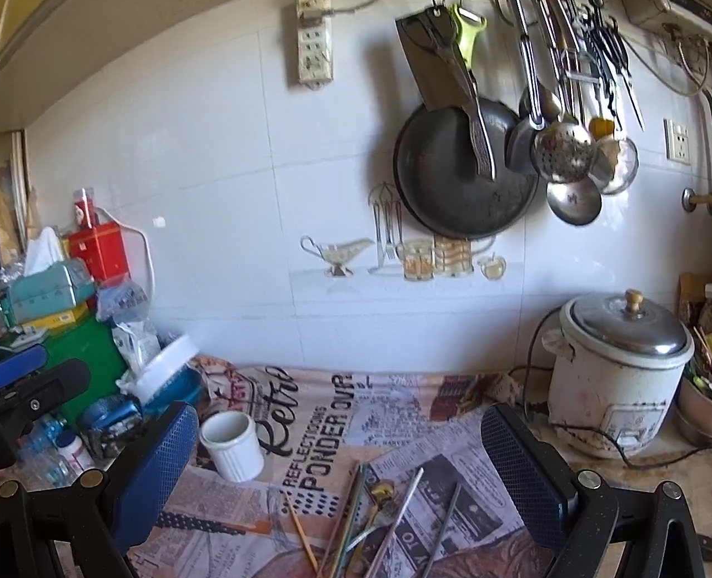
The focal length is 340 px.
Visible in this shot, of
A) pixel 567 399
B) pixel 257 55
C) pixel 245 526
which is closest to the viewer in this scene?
pixel 245 526

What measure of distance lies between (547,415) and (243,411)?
23.75 inches

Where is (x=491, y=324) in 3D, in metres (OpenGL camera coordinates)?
(0.258, -0.064, -0.616)

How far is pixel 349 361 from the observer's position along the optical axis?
0.690 m

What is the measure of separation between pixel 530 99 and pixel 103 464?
0.955 meters

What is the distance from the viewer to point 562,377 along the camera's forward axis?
1.547 ft

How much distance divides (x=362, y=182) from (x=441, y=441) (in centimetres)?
46.5

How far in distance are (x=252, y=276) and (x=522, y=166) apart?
53.1 cm

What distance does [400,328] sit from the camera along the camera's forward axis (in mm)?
649

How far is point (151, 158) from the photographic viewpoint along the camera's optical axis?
609 millimetres

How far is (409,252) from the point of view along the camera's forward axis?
600 millimetres

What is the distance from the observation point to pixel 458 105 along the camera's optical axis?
0.423 meters

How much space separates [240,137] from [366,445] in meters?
0.601

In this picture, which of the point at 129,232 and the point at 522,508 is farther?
the point at 129,232

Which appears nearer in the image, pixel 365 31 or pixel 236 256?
pixel 365 31

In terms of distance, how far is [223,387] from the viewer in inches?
28.29

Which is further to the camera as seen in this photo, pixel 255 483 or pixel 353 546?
pixel 255 483

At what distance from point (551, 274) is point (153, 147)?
841 mm

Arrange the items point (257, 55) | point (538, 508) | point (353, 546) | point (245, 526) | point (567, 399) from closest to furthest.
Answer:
point (538, 508), point (353, 546), point (245, 526), point (567, 399), point (257, 55)

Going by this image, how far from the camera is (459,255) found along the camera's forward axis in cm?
58.7

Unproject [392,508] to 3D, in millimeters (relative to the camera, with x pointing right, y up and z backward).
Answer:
(55, -308, -409)

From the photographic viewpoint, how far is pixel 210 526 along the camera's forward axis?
14.94 inches

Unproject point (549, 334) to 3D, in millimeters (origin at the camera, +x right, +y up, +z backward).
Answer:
(320, -69, -498)
